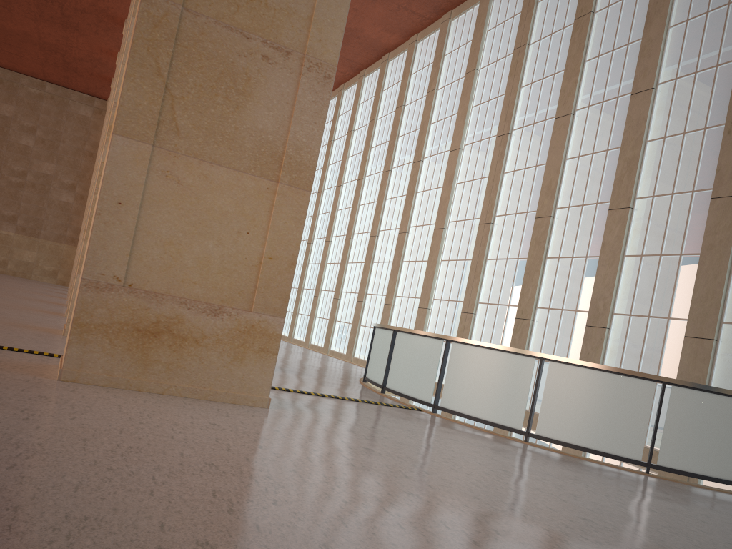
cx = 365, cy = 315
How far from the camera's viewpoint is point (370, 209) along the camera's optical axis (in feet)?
114

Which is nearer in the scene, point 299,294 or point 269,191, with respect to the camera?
point 269,191

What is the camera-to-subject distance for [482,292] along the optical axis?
23847 millimetres

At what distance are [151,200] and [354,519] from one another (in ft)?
19.7

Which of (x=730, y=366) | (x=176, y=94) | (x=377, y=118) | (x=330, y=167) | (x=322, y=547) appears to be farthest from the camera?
(x=330, y=167)

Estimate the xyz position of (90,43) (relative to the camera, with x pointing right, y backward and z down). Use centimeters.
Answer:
(-1926, -4420, -1906)

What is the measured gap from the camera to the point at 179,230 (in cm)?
934

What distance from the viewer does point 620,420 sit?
11.5 m

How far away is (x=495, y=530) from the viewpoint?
566 centimetres

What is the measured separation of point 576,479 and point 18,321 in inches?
544

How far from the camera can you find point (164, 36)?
905cm

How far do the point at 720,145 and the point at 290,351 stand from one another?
684 inches

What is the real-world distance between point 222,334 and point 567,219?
14.2 meters

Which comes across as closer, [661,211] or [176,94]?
[176,94]

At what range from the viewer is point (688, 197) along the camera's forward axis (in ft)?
54.1

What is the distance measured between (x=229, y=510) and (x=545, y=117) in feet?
68.7

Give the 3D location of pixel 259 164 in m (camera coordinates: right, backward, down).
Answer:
(-1.65, -9.78, -2.34)

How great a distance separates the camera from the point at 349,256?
35954mm

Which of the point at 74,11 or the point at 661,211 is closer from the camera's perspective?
the point at 661,211

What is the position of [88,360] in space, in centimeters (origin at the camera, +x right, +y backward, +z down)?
(-390, -891, 63)

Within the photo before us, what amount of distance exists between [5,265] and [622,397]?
57.1 m

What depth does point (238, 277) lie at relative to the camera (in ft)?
32.0

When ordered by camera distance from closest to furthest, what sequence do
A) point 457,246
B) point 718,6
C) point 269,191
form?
point 269,191 → point 718,6 → point 457,246
